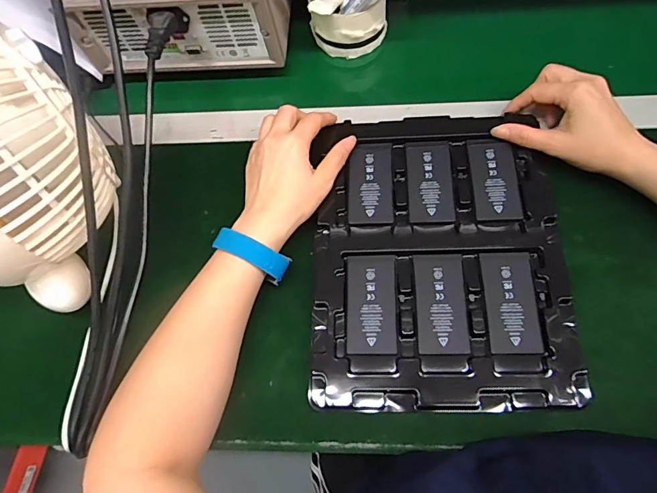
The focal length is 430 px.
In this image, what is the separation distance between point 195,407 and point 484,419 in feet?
0.736

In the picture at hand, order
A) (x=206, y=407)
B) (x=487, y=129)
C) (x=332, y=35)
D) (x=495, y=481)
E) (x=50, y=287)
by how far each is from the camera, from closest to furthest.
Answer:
(x=495, y=481)
(x=206, y=407)
(x=50, y=287)
(x=487, y=129)
(x=332, y=35)

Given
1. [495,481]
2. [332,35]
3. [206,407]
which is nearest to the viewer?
[495,481]

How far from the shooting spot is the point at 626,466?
261mm

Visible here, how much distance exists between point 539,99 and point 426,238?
0.168m

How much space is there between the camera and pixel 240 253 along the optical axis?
0.360 meters

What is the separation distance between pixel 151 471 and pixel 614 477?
11.88 inches

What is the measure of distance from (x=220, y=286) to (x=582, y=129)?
13.34 inches

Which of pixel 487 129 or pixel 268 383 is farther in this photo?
pixel 487 129

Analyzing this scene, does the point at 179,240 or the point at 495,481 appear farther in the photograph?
the point at 179,240

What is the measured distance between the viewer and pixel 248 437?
358 millimetres

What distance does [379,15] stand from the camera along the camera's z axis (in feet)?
1.506

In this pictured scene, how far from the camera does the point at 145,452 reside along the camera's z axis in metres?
0.309

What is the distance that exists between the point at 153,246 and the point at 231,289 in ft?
0.396

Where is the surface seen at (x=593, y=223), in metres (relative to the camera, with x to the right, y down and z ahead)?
(0.242, -0.021, 0.383)

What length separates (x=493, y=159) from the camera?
0.407m

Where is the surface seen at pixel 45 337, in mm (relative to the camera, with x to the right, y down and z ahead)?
(-262, 84, 412)

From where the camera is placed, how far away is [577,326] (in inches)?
14.08

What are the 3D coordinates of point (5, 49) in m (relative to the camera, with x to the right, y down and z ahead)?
(-0.211, -0.129, 0.292)

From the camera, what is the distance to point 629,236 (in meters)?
0.377

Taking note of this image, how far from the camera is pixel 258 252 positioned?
0.360m

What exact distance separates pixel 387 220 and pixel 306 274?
91 millimetres

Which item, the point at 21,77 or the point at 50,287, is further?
the point at 50,287
